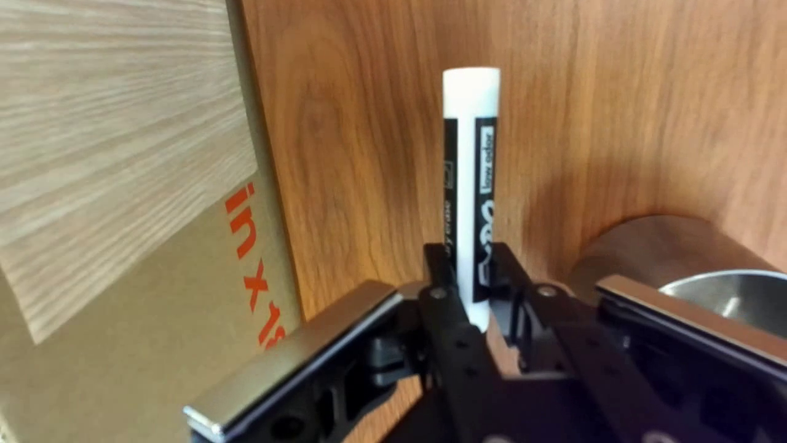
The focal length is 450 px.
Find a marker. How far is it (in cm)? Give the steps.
Location: (471, 83)
Endpoints: (444, 199), (493, 199)
Span in the image = 493 - 444 = 49 px
True span ≈ 1.7 cm
Depth = focal length * true span / span in the image = 450 * 1.7 / 49 = 15.6 cm
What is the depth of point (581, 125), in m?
0.224
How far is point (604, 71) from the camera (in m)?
0.213
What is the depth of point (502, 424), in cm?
7.2
